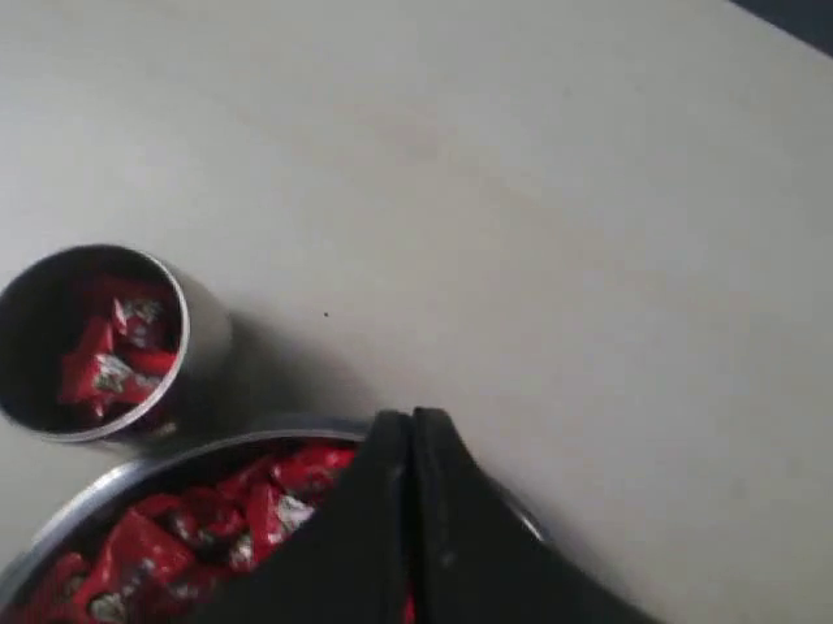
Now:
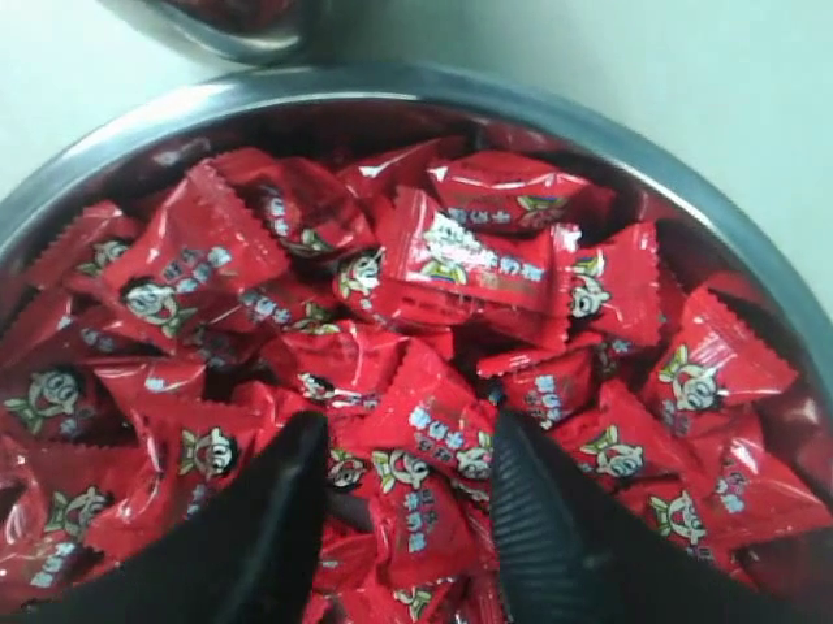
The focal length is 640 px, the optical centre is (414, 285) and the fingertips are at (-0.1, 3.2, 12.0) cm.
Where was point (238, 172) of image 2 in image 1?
[153, 509]
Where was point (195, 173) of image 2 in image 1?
[125, 517]
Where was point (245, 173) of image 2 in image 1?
[157, 509]
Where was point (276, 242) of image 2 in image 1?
[183, 545]
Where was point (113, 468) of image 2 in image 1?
out of view
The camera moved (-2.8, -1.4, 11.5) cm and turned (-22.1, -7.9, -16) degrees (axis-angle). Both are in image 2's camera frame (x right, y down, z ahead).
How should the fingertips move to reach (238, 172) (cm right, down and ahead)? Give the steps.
Same point in image 1: (153, 509)
Lens distortion: small, but the parallax is too slight for a reliable depth
Depth by eye ≈ 14.0 cm
Right of the camera = (x - centre x) * depth / focal length = (238 - 414) * 14.0 / 640 = -3.9 cm
Down from the camera = (y - centre y) * depth / focal length = (172 - 285) * 14.0 / 640 = -2.5 cm
From the fingertips = (right, down, depth) - fingertips = (-3.9, -2.5, 14.0) - (-0.1, 3.2, 12.0) = (-3.8, -5.7, 2.0) cm
Is that point where the fingertips would close? no
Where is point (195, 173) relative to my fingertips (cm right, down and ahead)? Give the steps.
Same point in image 1: (125, 517)
Lens distortion: small, but the parallax is too slight for a reliable depth
Depth by eye ≈ 14.2 cm
Right of the camera = (x - centre x) * depth / focal length = (195 - 414) * 14.2 / 640 = -4.9 cm
Down from the camera = (y - centre y) * depth / focal length = (173 - 285) * 14.2 / 640 = -2.5 cm
From the fingertips = (right, down, depth) - fingertips = (-4.9, -2.5, 14.2) - (-0.1, 3.2, 12.0) = (-4.8, -5.7, 2.2) cm
Is that point where the fingertips would close? no
